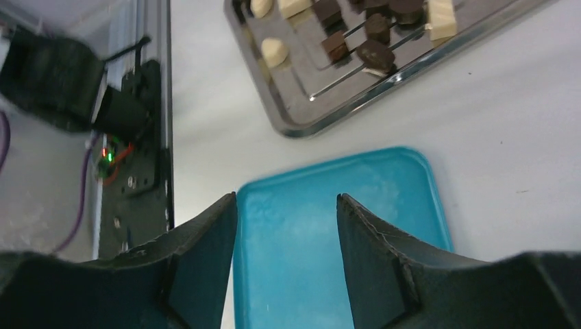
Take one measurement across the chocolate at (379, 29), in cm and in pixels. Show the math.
Real span ~ 2.2 cm
Endpoints: (364, 29), (389, 29)
Apparent span = 389 - 364 = 25 px
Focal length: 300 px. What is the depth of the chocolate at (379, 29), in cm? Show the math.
Distance = focal length * real span / apparent span = 300 * 2.2 / 25 = 26.4 cm
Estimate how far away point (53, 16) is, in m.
0.563
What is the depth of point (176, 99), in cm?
39.8
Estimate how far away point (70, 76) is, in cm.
28.9
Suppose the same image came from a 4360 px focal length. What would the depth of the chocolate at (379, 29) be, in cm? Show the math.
Distance = focal length * real span / apparent span = 4360 * 2.2 / 25 = 383.7 cm
